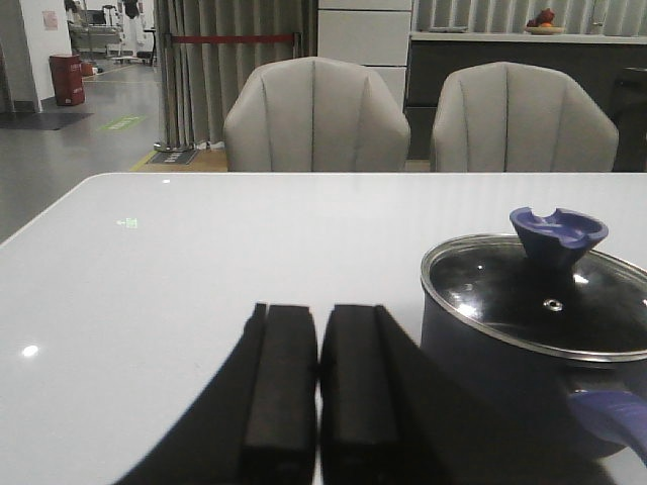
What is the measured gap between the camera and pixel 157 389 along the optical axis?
0.372 meters

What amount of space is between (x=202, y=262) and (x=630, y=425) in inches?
17.39

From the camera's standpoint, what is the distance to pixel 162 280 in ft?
1.719

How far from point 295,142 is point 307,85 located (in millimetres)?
157

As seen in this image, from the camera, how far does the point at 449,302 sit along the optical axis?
32.6 cm

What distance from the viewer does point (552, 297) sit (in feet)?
1.027

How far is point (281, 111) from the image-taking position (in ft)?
4.227

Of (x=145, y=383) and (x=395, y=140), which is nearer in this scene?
(x=145, y=383)

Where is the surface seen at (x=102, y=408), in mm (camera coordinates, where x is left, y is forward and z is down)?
(156, 351, 133)

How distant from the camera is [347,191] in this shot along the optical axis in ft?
2.651

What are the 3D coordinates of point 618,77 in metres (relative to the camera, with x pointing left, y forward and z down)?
(-1.246, 2.120, -0.605)

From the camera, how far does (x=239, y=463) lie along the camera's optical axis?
0.205 feet

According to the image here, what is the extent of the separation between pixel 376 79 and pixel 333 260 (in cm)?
85.3

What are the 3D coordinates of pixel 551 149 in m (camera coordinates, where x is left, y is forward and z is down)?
(-0.596, 1.310, -0.186)

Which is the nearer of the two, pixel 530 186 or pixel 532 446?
pixel 532 446

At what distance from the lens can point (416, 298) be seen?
1.640ft

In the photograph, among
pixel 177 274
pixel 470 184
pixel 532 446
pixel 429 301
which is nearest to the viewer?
pixel 532 446

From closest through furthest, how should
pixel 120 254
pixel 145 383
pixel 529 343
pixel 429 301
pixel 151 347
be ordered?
pixel 529 343, pixel 429 301, pixel 145 383, pixel 151 347, pixel 120 254

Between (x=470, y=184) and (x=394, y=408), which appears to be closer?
(x=394, y=408)

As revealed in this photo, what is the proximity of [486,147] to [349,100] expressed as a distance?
38.7 centimetres

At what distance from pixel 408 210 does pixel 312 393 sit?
66.7 centimetres

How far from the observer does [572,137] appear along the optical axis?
1280mm

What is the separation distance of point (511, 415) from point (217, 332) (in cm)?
24.7
